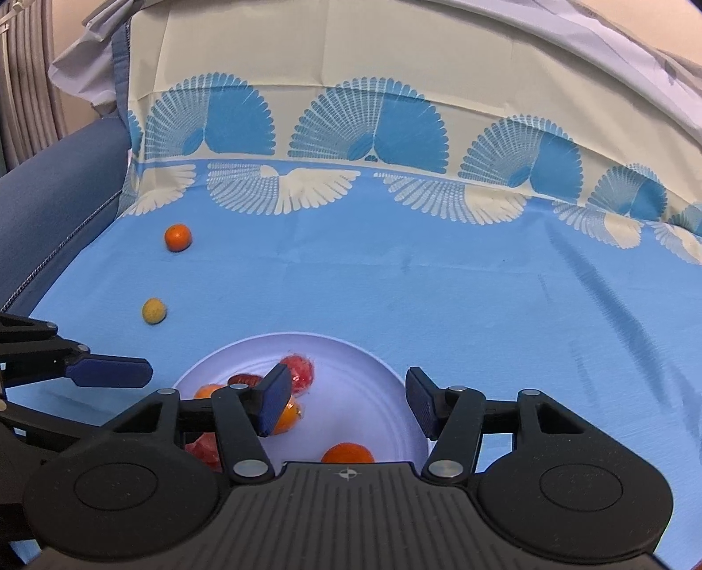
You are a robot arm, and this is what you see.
[request] Taking the spot at [444, 499] as the reference, how far behind it is the spot at [287, 110] in depth in cm? Reply in plain English.
[reply] How much farther the spot at [287, 110] is than the spot at [444, 499] from the camera: 46.4 cm.
[request] From where the camera stands, is the spot at [552, 185] or the spot at [354, 341] closer? Reply in plain English.
[reply] Of the spot at [552, 185] and the spot at [354, 341], the lower depth value goes to the spot at [354, 341].
[request] Say the depth of the spot at [319, 165]. [cm] Reply in plain English.
[reply] Measured from the camera, the spot at [319, 165] is 55.6 cm away.
[request] How much distance separates the camera from the spot at [321, 351] in cm? Reply in plain English.
[reply] The camera sees the spot at [321, 351] at a depth of 27.2 cm.
[request] Check whether the distance from the camera to the spot at [215, 228] exceeds 61 cm. Yes or no?
[reply] No.
[request] Next, the distance between the spot at [321, 351] and the spot at [354, 341]. [cm] Reply in plain English.
[reply] The actual distance between the spot at [321, 351] and the spot at [354, 341] is close to 4.2 cm.
